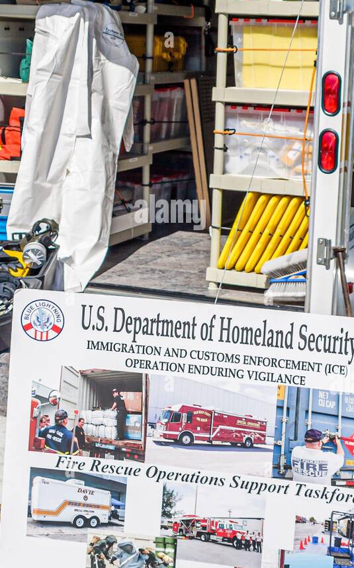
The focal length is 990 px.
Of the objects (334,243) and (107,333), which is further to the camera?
(334,243)

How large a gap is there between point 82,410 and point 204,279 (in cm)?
360

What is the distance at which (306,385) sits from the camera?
324cm

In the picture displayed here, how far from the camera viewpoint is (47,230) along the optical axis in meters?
6.83

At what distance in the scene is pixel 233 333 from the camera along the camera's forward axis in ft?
10.9

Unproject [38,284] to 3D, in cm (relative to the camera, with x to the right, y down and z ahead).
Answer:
(-87, 0, 619)

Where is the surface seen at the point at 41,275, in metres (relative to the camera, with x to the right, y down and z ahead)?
(-0.87, -0.06, 6.34)

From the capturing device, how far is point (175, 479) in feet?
10.9

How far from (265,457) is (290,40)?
372cm

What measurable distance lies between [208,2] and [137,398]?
6.93 metres

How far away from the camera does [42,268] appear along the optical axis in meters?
6.44

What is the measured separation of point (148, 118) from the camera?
838cm

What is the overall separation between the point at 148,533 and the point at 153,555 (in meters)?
0.08

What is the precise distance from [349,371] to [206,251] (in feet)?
15.2

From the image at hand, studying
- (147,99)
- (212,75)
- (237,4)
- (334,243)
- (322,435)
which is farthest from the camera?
(212,75)

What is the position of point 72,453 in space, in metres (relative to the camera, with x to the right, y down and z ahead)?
(-0.35, 0.58, 3.39)

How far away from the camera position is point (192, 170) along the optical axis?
9.73 m

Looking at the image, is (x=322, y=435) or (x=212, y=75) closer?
(x=322, y=435)

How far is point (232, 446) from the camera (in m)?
3.26

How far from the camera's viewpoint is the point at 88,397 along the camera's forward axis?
339cm

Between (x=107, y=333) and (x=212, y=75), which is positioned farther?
(x=212, y=75)

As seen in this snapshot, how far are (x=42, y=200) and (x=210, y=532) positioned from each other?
4.45 m

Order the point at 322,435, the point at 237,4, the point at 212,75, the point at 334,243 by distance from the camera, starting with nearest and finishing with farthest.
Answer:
1. the point at 322,435
2. the point at 334,243
3. the point at 237,4
4. the point at 212,75
